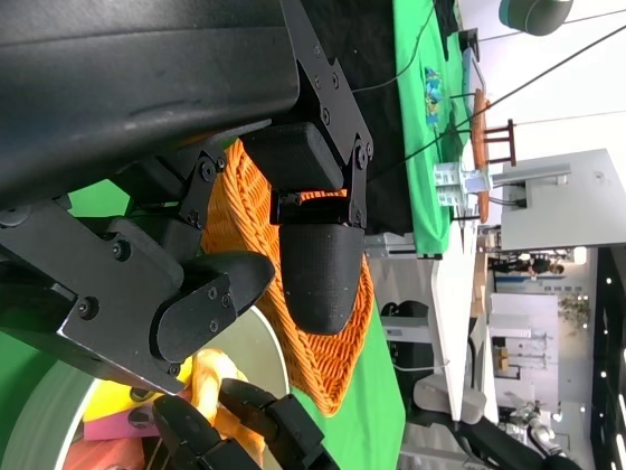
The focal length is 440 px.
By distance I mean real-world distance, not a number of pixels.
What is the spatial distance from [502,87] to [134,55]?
2.249 metres

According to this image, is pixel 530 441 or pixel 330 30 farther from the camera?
pixel 530 441

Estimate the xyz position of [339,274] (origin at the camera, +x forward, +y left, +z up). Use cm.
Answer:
(12.6, -0.7, -1.1)

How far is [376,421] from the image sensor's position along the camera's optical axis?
783 mm

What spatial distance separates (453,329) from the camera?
1.359 meters

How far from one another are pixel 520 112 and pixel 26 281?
226.7 cm

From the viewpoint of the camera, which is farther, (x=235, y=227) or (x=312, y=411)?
(x=312, y=411)

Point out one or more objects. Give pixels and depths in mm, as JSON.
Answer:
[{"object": "basket", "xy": [330, 348], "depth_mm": 506}]

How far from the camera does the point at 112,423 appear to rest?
260 mm

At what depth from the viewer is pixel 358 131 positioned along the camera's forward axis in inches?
5.34

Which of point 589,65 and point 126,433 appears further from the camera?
point 589,65

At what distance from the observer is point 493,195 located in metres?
1.590

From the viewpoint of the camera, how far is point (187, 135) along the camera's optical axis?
7.4cm

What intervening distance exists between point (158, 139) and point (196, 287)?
0.044m

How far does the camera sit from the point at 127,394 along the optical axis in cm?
25.5

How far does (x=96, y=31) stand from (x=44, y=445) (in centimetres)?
19.2

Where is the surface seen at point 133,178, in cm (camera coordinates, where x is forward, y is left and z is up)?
(11.1, 4.6, 1.4)

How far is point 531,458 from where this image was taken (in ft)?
6.187
